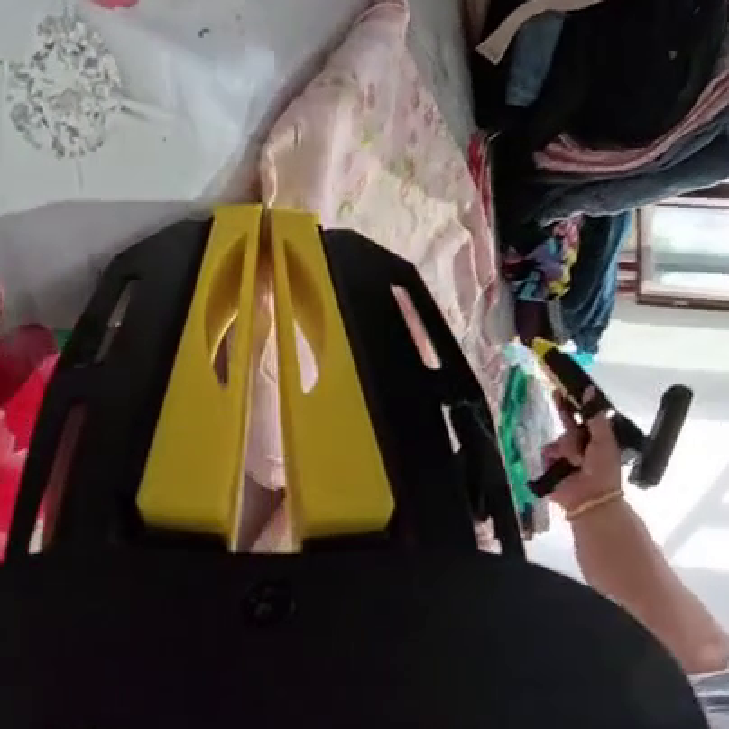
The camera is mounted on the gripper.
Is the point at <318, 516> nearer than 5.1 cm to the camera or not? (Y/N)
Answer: N
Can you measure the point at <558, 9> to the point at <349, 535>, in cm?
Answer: Roughly 45.6 cm in a straight line.
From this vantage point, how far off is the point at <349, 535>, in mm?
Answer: About 72 mm from the camera.
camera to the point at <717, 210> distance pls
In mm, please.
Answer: The depth is 2112 mm.
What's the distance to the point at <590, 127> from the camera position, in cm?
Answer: 47.4 cm or so.
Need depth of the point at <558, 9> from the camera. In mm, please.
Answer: 350 mm, roughly.
